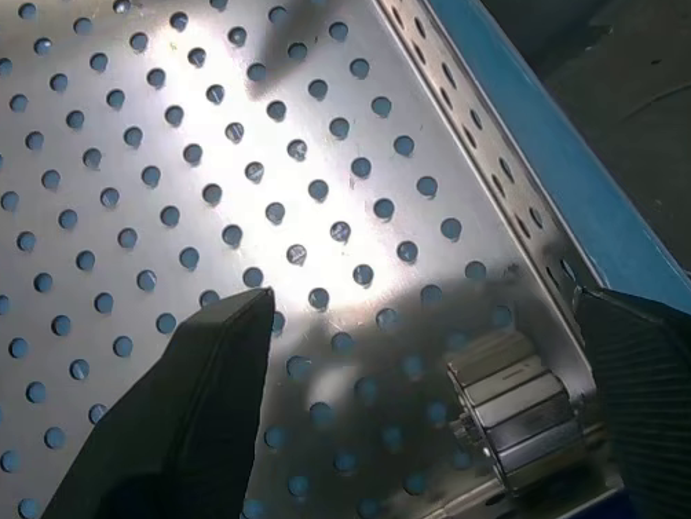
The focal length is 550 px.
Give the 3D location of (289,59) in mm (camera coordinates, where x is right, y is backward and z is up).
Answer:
(-18, -173, 64)

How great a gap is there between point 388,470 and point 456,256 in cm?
6.5

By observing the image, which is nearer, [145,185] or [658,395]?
[658,395]

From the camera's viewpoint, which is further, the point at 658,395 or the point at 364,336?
the point at 364,336

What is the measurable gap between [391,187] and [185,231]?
2.56 inches

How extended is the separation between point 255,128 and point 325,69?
0.096ft

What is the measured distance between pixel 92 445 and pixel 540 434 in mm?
101

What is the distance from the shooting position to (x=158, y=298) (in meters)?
0.167

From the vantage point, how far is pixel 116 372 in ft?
0.549

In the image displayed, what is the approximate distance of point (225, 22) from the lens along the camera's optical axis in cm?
17.8

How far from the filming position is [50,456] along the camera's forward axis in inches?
6.57

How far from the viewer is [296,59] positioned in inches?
6.84

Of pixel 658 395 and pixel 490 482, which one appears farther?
pixel 490 482

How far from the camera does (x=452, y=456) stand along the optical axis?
15.4cm

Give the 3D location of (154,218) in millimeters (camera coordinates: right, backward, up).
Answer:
(-59, -171, 13)

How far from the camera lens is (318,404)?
160 millimetres

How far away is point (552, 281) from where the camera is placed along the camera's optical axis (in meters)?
0.152

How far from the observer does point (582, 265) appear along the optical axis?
0.133m

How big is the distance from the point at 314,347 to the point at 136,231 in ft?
0.219

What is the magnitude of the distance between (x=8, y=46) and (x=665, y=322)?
0.691 ft

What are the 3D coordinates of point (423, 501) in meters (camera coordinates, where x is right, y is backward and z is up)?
(0.022, -0.153, -0.069)
